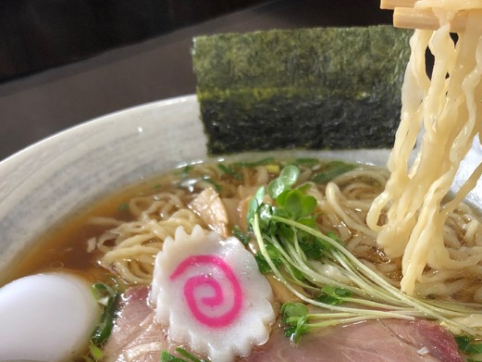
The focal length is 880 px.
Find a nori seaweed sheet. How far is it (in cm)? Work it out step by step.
Location: (300, 88)
Edge pixels: (198, 93), (400, 82)
Apparent size = √((400 - 198)² + (93 - 82)²) = 202 px
True size ≈ 8.3 cm
Depth = focal length × true size / apparent size = 880 × 8.3 / 202 = 36.2 cm
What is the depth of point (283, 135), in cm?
37.8
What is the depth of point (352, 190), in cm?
36.6
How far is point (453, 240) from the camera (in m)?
0.327
